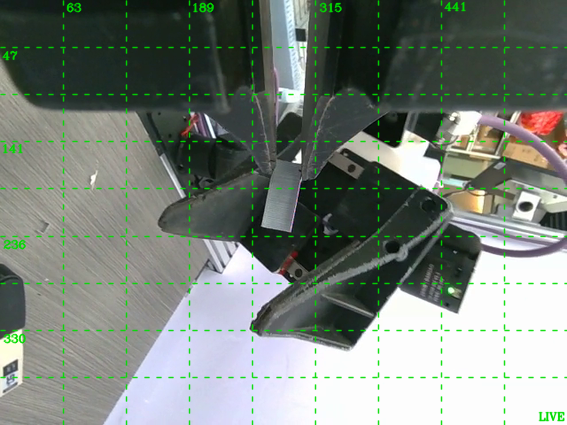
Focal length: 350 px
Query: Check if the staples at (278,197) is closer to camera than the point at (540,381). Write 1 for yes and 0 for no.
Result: 1
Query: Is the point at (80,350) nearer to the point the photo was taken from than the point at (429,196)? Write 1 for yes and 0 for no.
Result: 0
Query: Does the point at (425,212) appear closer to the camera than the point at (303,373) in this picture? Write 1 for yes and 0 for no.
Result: 1
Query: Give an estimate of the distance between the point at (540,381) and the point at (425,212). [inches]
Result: 22.7 inches
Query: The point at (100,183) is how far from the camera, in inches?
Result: 16.7 inches
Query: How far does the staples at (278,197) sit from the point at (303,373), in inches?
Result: 21.6 inches
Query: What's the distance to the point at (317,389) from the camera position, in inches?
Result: 23.3 inches
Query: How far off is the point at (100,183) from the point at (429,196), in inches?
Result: 15.1 inches
